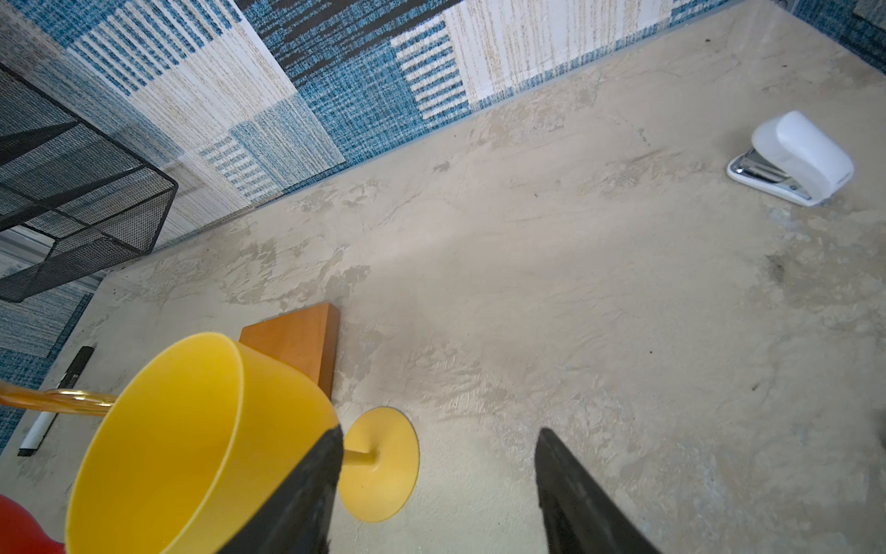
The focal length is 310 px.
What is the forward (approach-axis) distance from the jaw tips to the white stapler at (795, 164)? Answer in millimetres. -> I'd say 155 millimetres.
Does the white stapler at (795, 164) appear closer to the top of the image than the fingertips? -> Yes.
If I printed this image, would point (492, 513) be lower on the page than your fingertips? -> Yes.
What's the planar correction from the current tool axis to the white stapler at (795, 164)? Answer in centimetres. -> Move the gripper 24.5 centimetres right and 5.5 centimetres up.
